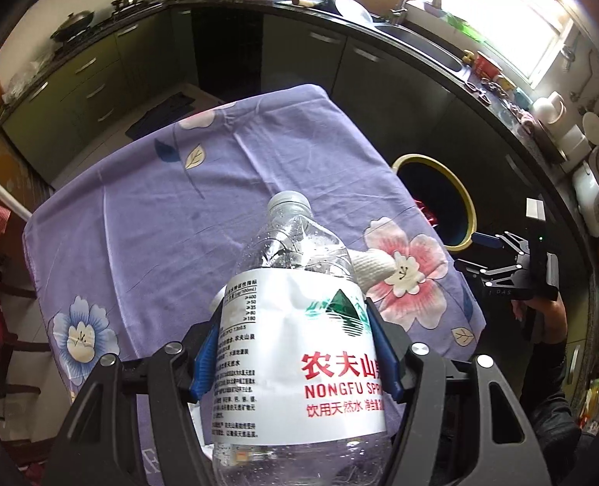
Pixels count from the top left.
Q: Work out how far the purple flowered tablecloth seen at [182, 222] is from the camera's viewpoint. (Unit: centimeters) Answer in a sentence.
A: Relative to the camera, the purple flowered tablecloth seen at [182, 222] sits at a depth of 28.5 cm.
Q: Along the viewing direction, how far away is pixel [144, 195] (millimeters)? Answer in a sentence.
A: Pixel [144, 195] has a depth from the camera of 291 mm.
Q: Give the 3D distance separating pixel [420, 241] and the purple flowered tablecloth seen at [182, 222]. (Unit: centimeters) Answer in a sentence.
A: Pixel [420, 241] and the purple flowered tablecloth seen at [182, 222] are 33.7 cm apart.
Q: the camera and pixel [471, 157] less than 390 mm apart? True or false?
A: False
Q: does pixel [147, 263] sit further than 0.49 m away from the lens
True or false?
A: False
